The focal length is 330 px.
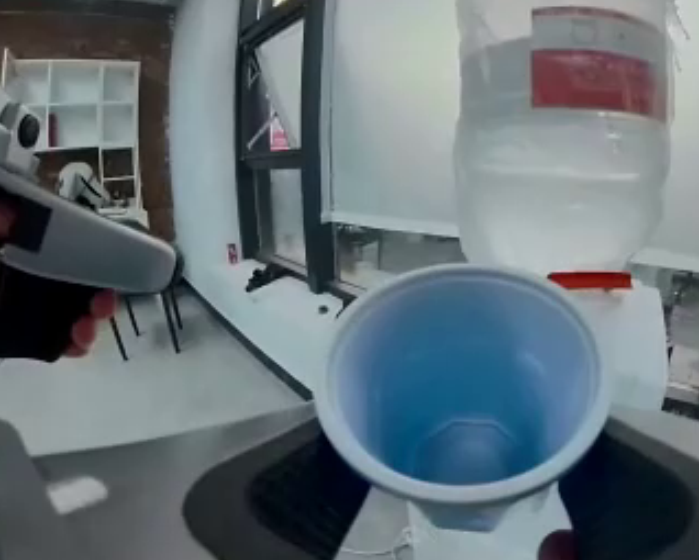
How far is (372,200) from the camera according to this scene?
4.496ft

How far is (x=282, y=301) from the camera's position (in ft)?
5.358

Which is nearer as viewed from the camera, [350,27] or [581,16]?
[581,16]

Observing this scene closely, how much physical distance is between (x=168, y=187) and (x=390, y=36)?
2.538 meters

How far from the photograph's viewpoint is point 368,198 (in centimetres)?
138.7

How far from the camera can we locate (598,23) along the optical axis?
0.173 metres

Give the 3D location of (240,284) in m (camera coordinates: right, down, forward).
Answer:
(-0.603, 0.029, 1.917)

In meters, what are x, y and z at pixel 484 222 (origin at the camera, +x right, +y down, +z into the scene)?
(0.141, -0.060, 0.327)

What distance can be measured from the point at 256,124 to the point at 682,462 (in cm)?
244.3

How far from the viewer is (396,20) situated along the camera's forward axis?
1.040 metres

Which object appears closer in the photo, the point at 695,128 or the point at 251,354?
the point at 695,128

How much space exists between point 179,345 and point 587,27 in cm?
233.9

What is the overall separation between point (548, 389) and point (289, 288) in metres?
1.739

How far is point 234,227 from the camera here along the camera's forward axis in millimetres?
2302

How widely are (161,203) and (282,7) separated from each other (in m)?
2.041

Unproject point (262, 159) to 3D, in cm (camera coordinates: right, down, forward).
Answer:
(-54.4, -70.3, 197.7)

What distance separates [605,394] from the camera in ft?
0.182

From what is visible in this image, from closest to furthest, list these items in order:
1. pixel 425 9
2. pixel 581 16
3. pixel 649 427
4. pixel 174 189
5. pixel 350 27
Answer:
1. pixel 649 427
2. pixel 581 16
3. pixel 425 9
4. pixel 350 27
5. pixel 174 189

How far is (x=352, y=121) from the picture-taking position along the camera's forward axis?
1.355 meters

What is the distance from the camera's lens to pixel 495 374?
98mm

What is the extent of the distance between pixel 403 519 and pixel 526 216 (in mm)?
1051

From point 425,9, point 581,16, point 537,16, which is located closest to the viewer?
point 581,16

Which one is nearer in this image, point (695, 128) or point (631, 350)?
point (631, 350)
